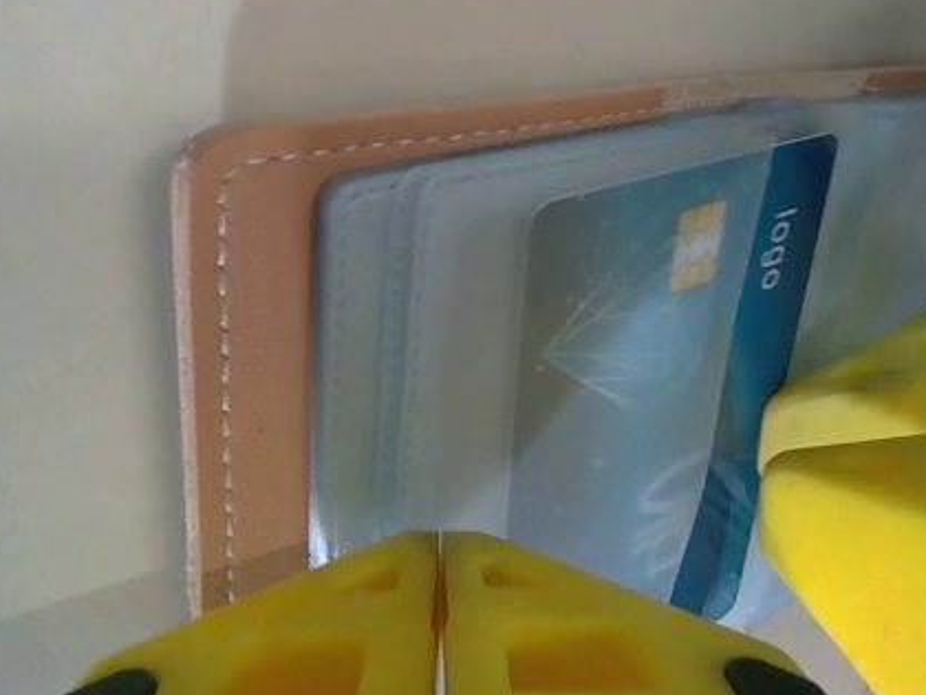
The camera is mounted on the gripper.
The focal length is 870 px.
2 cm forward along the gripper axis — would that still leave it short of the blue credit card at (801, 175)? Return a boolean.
true
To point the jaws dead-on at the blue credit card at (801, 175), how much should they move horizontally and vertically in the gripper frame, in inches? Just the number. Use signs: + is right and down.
(+1.9, -1.3)
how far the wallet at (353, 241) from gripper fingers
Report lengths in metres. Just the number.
0.040
